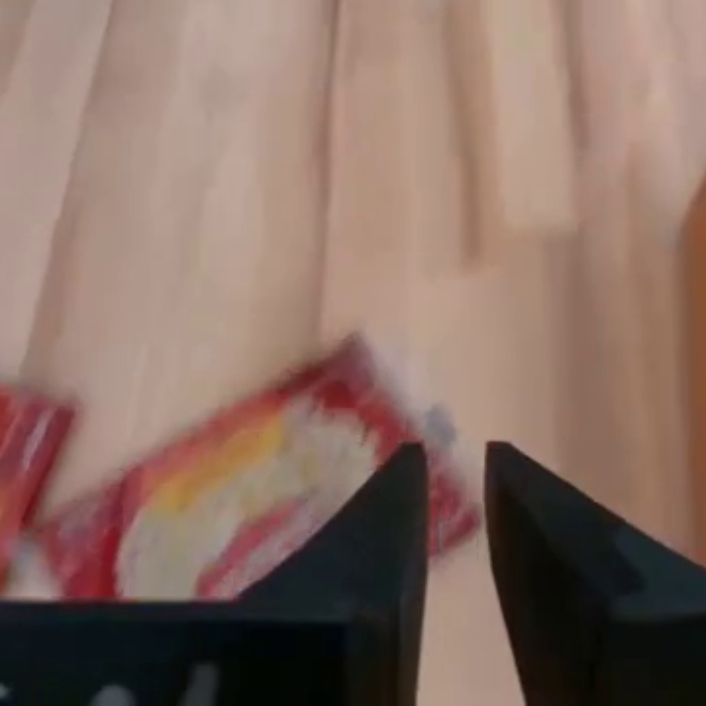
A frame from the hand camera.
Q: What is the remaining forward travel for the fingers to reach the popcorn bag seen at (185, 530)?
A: ~132 millimetres
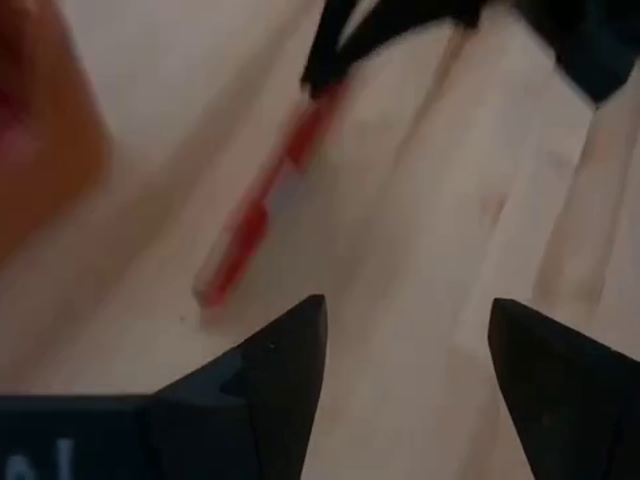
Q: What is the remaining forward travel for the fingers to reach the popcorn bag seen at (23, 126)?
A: ~106 millimetres
